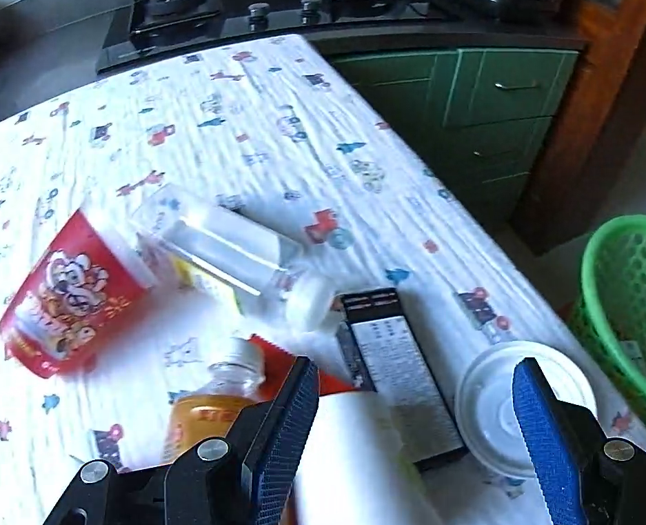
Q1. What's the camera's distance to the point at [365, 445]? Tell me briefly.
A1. The point at [365, 445] is at a depth of 18.0 cm.

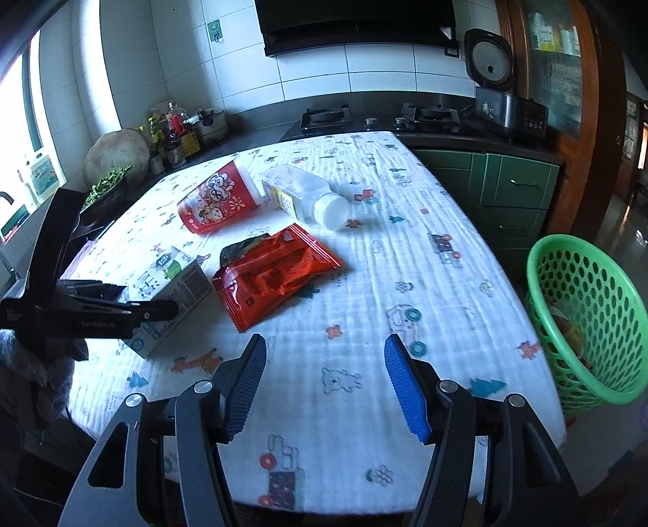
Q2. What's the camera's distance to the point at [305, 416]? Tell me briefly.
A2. The point at [305, 416] is at a depth of 14.2 cm.

